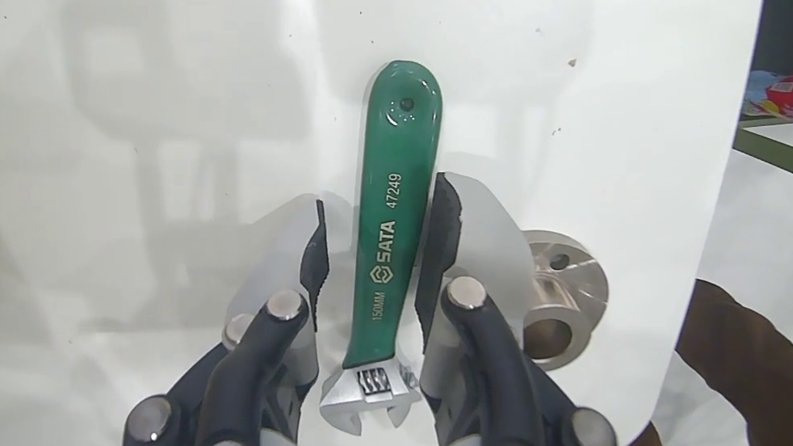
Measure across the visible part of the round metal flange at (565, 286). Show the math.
True size ≈ 4.3 cm
Opposite edges: (565, 364), (566, 237)
Size in pixels = √((566 - 565)² + (364 - 237)²) = 127 px
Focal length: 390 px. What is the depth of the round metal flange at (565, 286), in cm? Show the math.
Depth = focal length · true size / size in pixels = 390 · 4.3 / 127 = 13.2 cm
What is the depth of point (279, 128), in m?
0.12
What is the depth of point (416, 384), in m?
0.15
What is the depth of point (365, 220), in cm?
12.2
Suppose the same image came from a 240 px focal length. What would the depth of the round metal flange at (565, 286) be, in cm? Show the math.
Depth = focal length · true size / size in pixels = 240 · 4.3 / 127 = 8.1 cm
